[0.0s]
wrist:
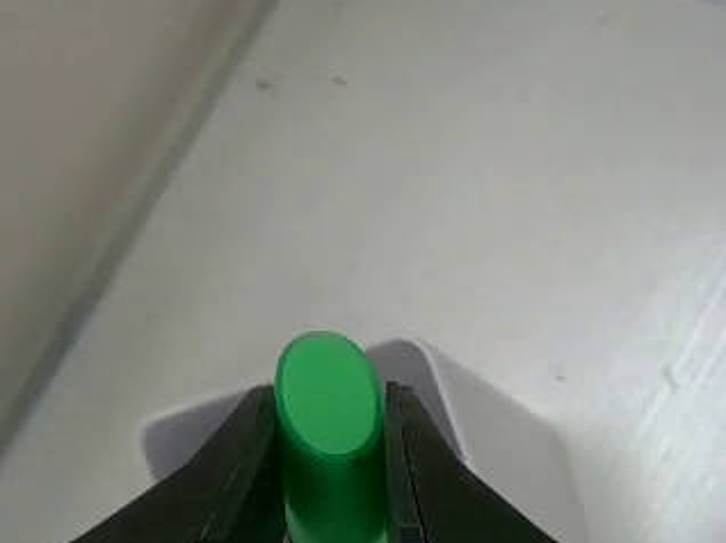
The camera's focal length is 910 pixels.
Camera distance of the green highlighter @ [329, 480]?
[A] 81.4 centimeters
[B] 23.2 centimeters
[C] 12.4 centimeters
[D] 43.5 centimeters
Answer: C
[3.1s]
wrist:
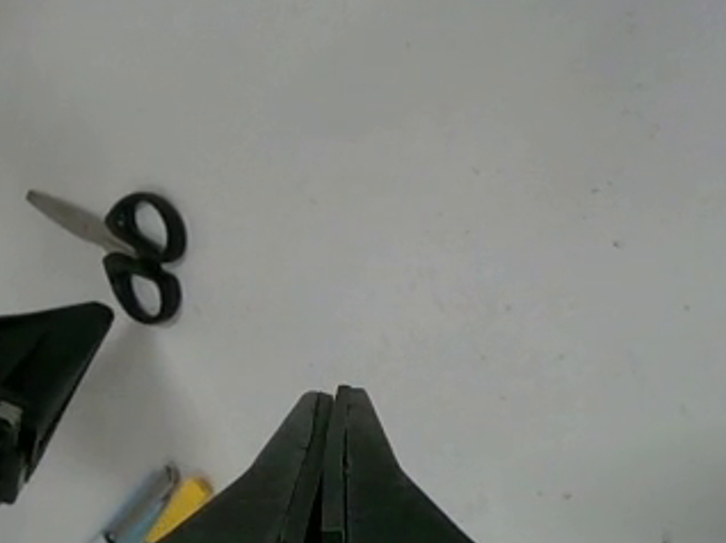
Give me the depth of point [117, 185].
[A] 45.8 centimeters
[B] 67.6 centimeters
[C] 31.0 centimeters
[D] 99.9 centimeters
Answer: A
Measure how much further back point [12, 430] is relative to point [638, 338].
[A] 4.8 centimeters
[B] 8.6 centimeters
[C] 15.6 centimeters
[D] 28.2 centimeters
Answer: B
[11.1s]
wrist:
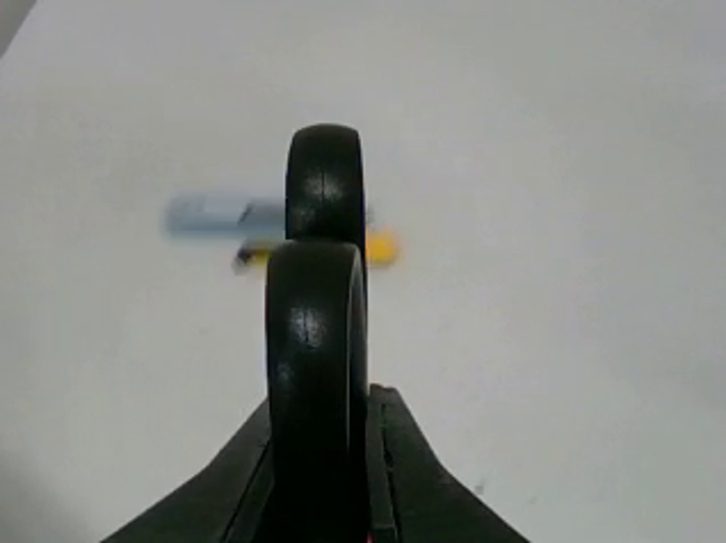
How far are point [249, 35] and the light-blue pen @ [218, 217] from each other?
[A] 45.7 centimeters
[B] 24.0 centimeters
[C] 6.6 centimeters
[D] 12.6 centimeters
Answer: D
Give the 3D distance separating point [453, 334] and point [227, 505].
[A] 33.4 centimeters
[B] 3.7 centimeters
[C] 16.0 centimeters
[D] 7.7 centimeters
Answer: A
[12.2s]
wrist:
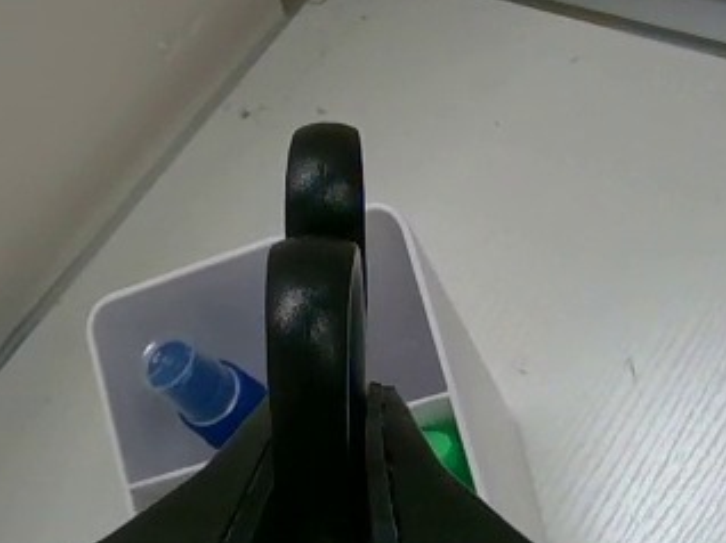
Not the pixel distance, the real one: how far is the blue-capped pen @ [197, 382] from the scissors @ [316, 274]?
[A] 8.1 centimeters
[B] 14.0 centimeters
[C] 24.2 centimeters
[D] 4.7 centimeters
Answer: B
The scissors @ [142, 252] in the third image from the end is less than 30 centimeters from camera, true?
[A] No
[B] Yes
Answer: A
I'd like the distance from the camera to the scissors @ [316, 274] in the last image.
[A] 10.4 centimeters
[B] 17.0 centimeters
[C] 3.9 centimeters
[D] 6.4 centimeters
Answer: A
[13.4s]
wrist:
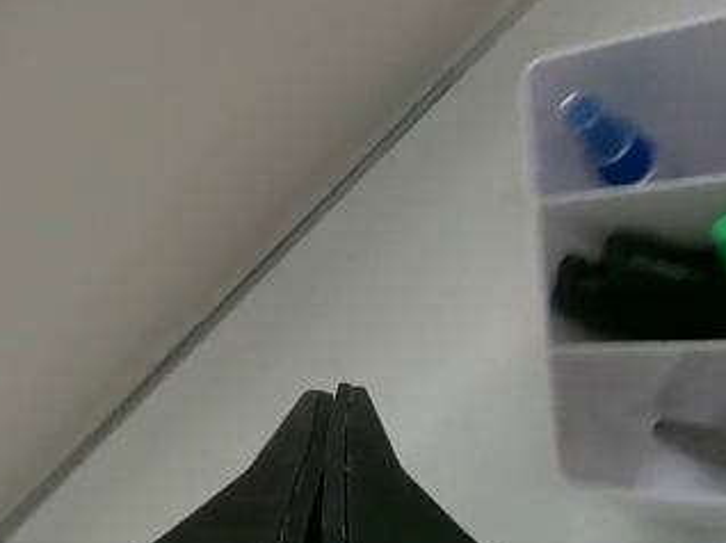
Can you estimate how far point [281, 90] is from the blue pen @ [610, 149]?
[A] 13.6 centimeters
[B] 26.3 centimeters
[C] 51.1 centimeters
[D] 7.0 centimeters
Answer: B
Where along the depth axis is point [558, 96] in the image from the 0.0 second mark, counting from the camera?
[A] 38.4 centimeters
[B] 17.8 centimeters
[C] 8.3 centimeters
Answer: A
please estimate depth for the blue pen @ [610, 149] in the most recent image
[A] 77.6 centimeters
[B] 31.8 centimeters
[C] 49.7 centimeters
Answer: B
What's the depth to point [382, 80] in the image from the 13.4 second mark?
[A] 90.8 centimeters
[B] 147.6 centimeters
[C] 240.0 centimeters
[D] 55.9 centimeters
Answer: D
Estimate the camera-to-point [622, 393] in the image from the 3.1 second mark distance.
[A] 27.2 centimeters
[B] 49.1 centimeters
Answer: A
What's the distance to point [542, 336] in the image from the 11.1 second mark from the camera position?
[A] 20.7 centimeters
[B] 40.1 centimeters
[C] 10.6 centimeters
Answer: B
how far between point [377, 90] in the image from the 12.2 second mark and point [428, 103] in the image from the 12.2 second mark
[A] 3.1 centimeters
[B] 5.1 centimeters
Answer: A
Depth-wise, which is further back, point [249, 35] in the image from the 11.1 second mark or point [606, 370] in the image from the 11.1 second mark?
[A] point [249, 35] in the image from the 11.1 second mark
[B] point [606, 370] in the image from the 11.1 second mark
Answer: A
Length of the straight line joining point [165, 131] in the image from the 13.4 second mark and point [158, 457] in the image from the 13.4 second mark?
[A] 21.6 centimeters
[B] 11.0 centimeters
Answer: A
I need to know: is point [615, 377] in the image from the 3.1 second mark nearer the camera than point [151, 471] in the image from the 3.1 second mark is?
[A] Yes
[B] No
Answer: A
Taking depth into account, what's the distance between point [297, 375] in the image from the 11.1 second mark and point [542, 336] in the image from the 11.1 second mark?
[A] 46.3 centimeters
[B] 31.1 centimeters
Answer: B
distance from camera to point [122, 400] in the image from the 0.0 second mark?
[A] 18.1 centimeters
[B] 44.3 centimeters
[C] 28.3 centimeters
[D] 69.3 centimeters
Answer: B
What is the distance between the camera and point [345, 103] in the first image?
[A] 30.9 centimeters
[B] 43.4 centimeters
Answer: B
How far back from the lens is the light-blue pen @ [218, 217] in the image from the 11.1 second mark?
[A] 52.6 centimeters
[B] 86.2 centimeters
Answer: A
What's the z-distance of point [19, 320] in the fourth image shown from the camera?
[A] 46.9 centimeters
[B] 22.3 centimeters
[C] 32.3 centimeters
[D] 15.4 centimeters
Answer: A
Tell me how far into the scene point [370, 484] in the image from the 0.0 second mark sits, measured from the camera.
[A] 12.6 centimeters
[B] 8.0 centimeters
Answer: A
